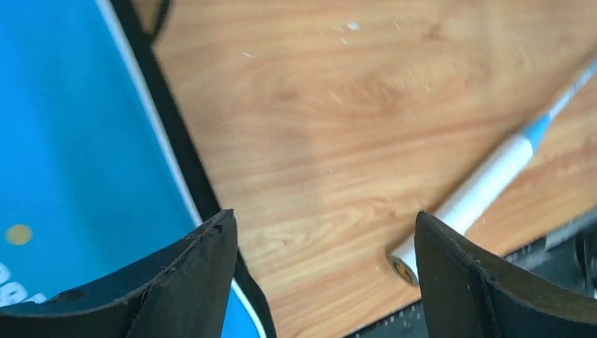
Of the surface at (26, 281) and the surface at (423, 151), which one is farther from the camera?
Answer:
surface at (423, 151)
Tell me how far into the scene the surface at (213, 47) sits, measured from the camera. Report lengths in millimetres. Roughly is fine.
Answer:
236
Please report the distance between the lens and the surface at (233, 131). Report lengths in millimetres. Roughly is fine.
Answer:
243
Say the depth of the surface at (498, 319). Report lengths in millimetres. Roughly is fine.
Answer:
74
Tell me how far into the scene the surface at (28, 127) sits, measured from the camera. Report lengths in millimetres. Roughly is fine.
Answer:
171
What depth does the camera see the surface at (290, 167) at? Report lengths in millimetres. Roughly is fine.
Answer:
261
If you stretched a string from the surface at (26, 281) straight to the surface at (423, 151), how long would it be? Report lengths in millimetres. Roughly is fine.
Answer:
256
